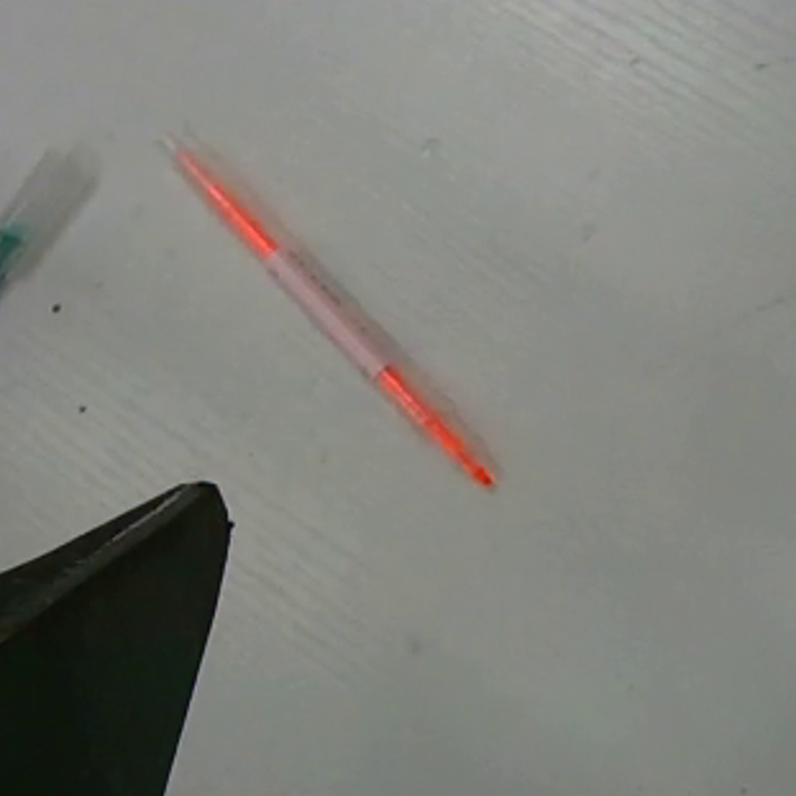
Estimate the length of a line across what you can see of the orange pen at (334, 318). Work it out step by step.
True size: about 14.3 cm
Endpoints: (172, 136), (483, 486)
Size in pixels = sqrt((483 - 172)^2 + (486 - 136)^2) = 468 px
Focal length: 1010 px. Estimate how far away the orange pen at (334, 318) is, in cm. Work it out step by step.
Depth = focal length * true size / size in pixels = 1010 * 14.3 / 468 = 30.9 cm
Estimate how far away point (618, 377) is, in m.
0.289
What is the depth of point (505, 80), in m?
0.294
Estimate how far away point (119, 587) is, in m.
0.113
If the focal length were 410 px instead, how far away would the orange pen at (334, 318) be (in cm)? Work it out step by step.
Depth = focal length * true size / size in pixels = 410 * 14.3 / 468 = 12.5 cm
